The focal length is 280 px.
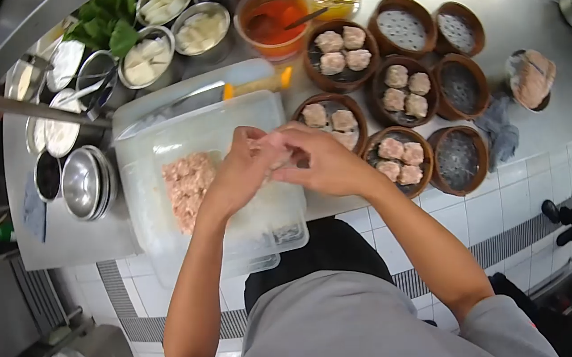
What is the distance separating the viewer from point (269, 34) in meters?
0.519

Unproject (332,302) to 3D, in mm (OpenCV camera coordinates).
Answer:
(65, 182, 369)

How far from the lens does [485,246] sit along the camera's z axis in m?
1.351

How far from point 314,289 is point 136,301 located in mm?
1573

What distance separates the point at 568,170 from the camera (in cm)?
122.6

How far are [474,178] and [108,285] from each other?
2004mm

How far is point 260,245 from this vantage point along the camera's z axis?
0.534 metres

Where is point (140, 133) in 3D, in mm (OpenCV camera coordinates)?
(-312, -94, 521)

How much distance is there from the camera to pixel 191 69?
1.838 feet

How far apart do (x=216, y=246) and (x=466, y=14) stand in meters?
0.718

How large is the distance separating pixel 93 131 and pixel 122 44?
253mm

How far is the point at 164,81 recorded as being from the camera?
1.761 feet

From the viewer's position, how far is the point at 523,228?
4.303 ft

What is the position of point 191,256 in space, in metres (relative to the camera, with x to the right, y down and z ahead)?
(-0.123, 0.099, 0.330)

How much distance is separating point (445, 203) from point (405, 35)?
1.149 m

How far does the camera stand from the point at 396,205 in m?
0.332

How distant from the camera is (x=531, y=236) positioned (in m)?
1.306

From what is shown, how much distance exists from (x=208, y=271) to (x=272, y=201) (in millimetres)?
220
